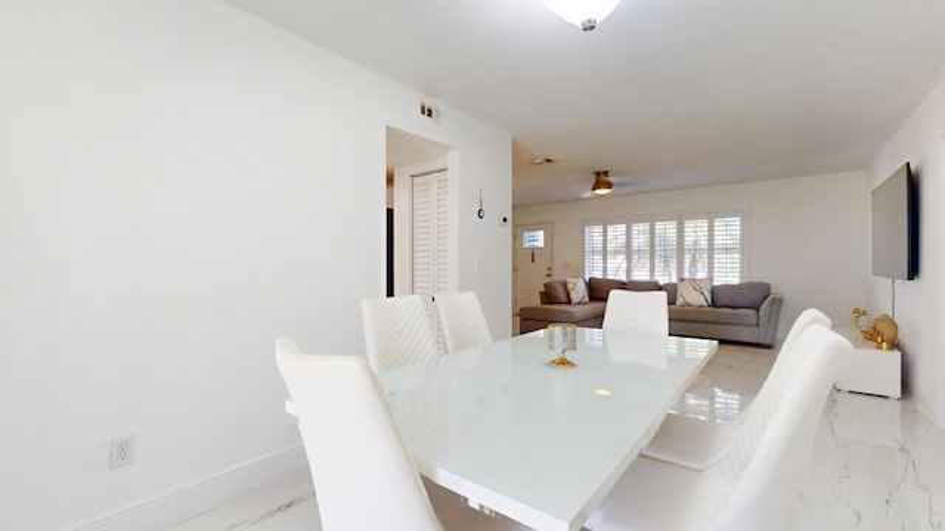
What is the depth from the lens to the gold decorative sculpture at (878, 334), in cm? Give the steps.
Opposite edges: (859, 331), (898, 331)
Actual span across the line of sight ≈ 32.6 cm
Span in the image = 898 − 859 = 39 px
Focal length ≈ 410 px
Depth = focal length × actual span ÷ span in the image = 410 × 32.6 ÷ 39 = 342.7 cm
